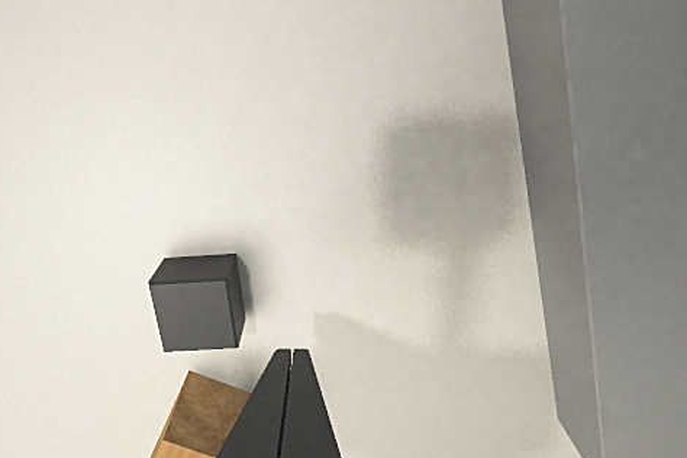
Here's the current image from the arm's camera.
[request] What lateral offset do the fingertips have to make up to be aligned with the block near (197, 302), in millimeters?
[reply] 35 millimeters left
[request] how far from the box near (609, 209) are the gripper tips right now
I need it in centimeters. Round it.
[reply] around 10 centimeters
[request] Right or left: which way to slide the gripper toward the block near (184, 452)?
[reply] left
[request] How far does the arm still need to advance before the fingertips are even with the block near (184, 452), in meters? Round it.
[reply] around 0.01 meters
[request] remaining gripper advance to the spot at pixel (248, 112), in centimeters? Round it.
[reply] around 5 centimeters
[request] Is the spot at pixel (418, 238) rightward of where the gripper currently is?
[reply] yes
